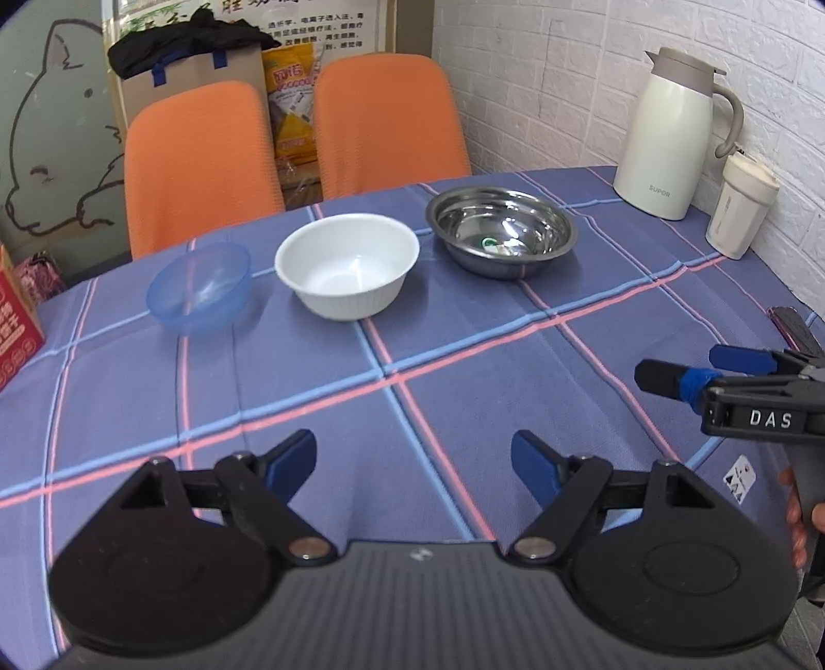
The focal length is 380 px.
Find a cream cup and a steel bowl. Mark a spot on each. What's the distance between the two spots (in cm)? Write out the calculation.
Cream cup: at (742, 211), depth ≈ 35.9 cm
Steel bowl: at (502, 230), depth ≈ 36.9 cm
Gap in the image plane ≈ 35.2 cm
Depth gap = 36.9 - 35.9 = 1.0 cm
Straight-line distance = sqrt(gap in the image plane^2 + depth gap^2) = sqrt(35.2^2 + 1.0^2) = 35.2 cm
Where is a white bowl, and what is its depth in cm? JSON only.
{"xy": [348, 271], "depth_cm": 33.2}
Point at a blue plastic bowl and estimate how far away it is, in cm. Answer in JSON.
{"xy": [199, 292], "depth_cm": 31.5}
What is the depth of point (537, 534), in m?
0.065
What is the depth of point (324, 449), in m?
0.225
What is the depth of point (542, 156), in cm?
81.9
